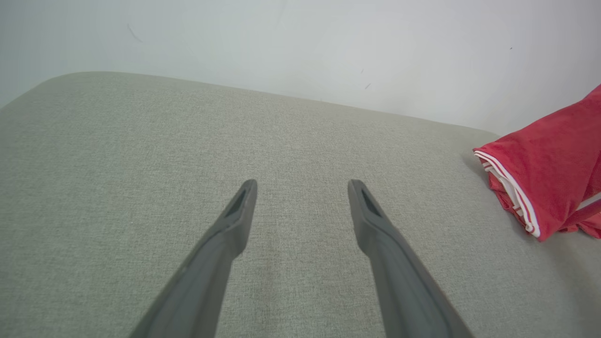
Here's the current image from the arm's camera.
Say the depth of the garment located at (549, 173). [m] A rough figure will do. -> Around 0.30 meters
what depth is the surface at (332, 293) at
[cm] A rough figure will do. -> Around 19 centimeters
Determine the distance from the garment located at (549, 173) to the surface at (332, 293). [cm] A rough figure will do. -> Around 36 centimeters
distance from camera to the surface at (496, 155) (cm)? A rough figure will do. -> Around 36 centimeters
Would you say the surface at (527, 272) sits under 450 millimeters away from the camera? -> Yep
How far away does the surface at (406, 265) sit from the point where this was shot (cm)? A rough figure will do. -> Around 6 centimeters
